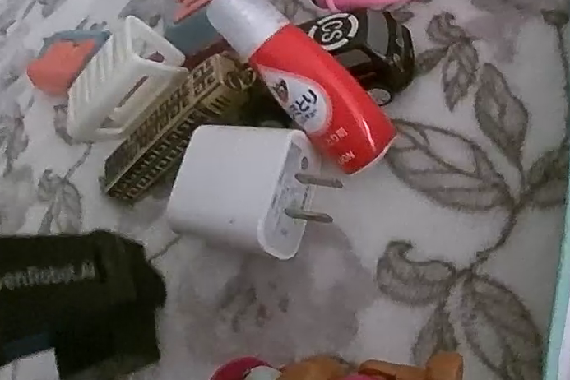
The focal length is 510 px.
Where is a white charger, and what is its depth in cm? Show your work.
Location: (247, 185)
Edge pixels: (241, 248), (271, 128)
Size in pixels = sqrt((271 - 241)^2 + (248 - 128)^2) = 124 px
Actual size ≈ 4.1 cm
Distance from the camera = focal length * actual size / size in pixels = 510 * 4.1 / 124 = 16.9 cm
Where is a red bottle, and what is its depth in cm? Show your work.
Location: (334, 110)
Edge pixels: (274, 96), (324, 51)
Size in pixels = sqrt((324 - 274)^2 + (96 - 51)^2) = 67 px
Actual size ≈ 2.1 cm
Distance from the camera = focal length * actual size / size in pixels = 510 * 2.1 / 67 = 16.0 cm
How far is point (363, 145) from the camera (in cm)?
15.6
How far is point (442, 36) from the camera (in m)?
0.176
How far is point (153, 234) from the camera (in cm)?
20.0
